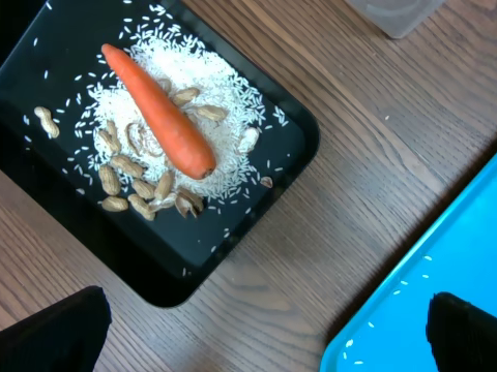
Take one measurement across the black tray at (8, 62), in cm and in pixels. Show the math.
Physical size ≈ 18.9 cm
Edges: (36, 200), (199, 18)
Size in the image = √((199 − 36)² + (200 − 18)²) = 244 px
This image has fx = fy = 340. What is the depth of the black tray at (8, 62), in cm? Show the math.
Depth = focal length × physical size ÷ size in the image = 340 × 18.9 ÷ 244 = 26.3 cm
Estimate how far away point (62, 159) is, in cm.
28.7
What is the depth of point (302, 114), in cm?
26.2
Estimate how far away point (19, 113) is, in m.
0.29
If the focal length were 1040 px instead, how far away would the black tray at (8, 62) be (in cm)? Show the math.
Depth = focal length × physical size ÷ size in the image = 1040 × 18.9 ÷ 244 = 80.6 cm
